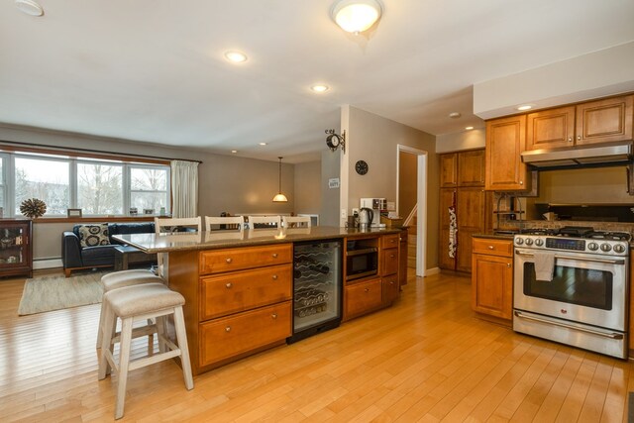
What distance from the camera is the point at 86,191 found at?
5895mm

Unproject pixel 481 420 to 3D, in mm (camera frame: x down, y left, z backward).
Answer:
(1134, -895, -1681)

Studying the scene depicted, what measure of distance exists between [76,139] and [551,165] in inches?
286

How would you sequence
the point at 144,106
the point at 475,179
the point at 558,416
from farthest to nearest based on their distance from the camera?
the point at 475,179
the point at 144,106
the point at 558,416

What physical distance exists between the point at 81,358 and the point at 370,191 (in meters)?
3.37

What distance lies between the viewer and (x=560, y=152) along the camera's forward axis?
9.30 ft

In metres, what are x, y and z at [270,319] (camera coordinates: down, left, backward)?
(0.83, 0.35, -2.38)

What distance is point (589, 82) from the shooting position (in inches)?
99.4

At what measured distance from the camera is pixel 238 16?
2.04 m

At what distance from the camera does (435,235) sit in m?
5.36

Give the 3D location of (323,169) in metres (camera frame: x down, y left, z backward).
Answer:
(-0.95, -0.15, -7.06)

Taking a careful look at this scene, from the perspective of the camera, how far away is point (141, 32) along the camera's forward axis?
2.26m

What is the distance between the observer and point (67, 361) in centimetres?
229

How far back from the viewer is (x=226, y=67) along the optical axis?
9.29 feet

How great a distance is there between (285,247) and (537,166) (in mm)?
2843

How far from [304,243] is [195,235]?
907 millimetres

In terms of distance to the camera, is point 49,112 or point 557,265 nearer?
point 557,265

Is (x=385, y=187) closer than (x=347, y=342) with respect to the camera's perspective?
No

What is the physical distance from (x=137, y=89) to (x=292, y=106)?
1755 millimetres

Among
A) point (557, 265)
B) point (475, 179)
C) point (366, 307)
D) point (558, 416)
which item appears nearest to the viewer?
point (558, 416)

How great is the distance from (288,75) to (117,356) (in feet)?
9.22

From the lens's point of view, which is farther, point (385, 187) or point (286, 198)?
point (286, 198)

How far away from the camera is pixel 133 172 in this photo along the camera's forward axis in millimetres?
6395
